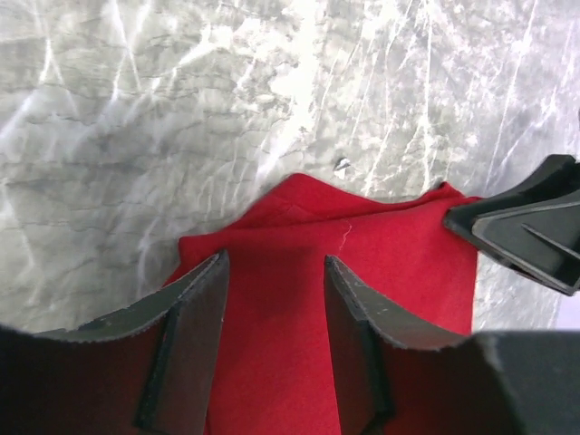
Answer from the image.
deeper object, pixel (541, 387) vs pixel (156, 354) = pixel (156, 354)
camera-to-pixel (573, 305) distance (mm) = 628
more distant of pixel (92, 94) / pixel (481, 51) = pixel (481, 51)
